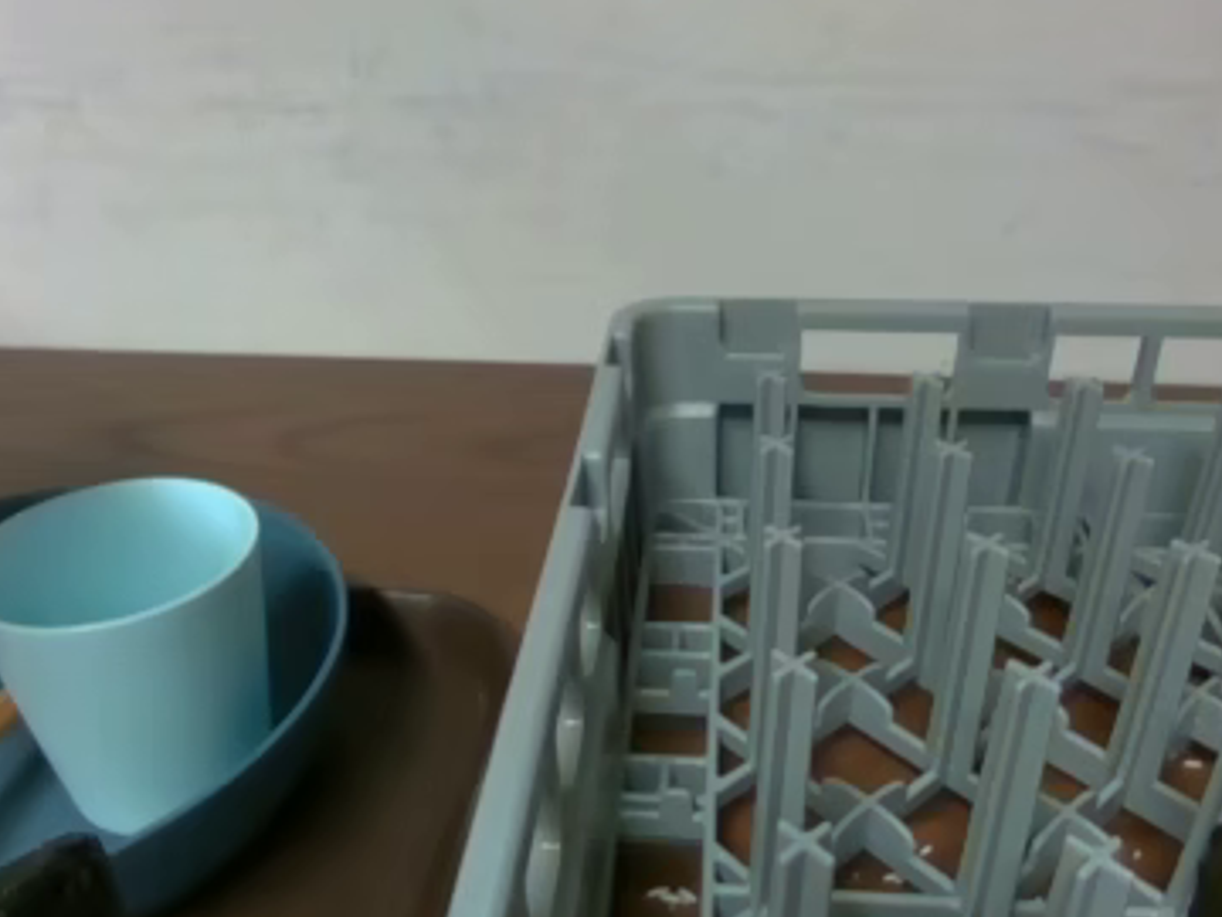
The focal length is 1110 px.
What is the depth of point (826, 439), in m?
0.432
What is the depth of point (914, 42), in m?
0.521
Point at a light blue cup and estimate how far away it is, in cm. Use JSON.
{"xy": [110, 589], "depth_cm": 31.9}
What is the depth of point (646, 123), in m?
0.552
